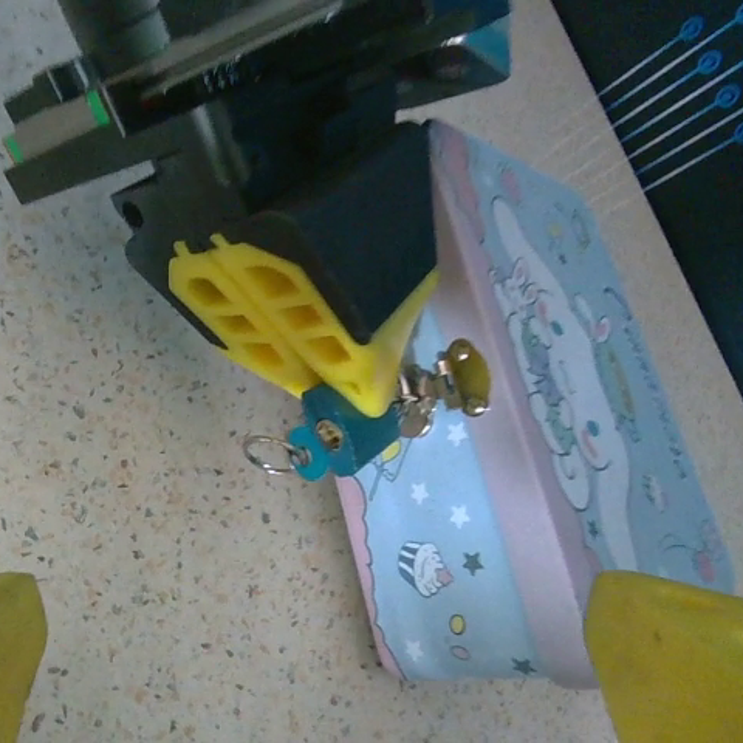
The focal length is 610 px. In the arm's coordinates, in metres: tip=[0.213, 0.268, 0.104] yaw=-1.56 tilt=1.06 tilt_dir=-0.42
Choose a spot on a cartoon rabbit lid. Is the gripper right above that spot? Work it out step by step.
Cartoon rabbit lid: pixel (582, 452)
Where the gripper would land: (101, 635)
Gap right in the picture ≈ 0.113 m
Gap up in the picture ≈ 0.051 m
Picture right, in the arm's axes = (cos(yaw), sin(yaw)) = (cos(-1.56), sin(-1.56)) = (0.011, -1.000)
Picture up, in the arm's axes = (-sin(yaw), cos(yaw)) = (1.000, 0.011)
Move = gap right · picture right + gap up · picture up = 0.113 · (0.011, -1.000) + 0.051 · (1.000, 0.011) = (0.052, -0.112) m
Goal = tip + move = (0.213, 0.268) + (0.052, -0.112) = (0.265, 0.156) m
Length of the move = √(0.052² + (-0.112)²) = 0.123 m
Lined up (within 0.02 m)? 0.123 ≥ 0.02, so no
